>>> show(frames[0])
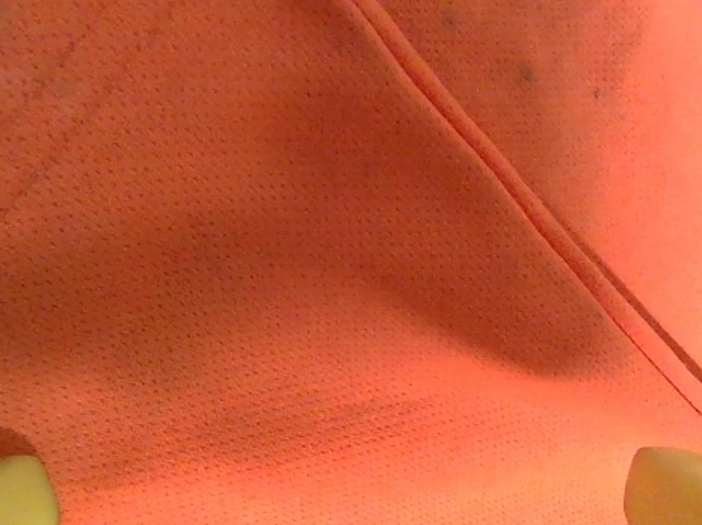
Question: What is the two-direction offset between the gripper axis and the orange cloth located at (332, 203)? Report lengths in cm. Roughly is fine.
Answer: left: 0 centimetres and up: 4 centimetres

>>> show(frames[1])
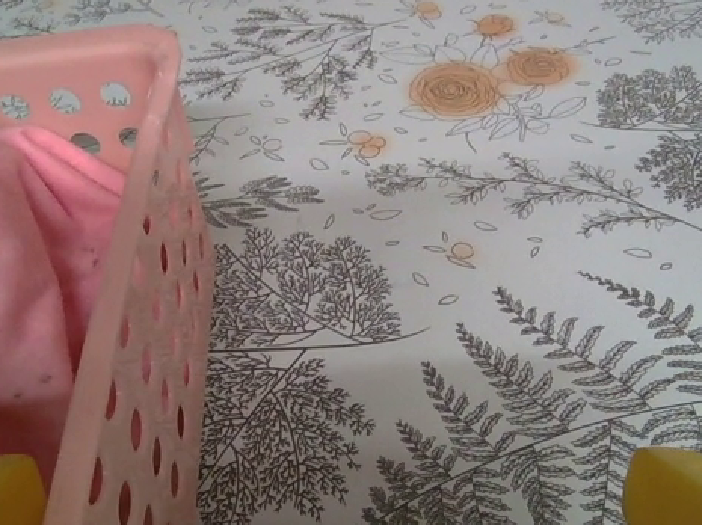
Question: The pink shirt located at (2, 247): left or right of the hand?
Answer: left

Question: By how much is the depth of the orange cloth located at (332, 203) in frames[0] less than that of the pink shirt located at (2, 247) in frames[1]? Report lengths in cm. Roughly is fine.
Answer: 4 centimetres

